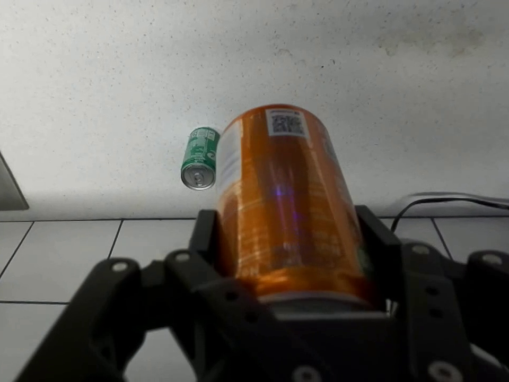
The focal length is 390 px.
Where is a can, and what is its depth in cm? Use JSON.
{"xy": [283, 185], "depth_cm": 14.1}
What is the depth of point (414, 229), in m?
0.73
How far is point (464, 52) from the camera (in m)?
0.54
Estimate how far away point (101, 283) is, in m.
0.11
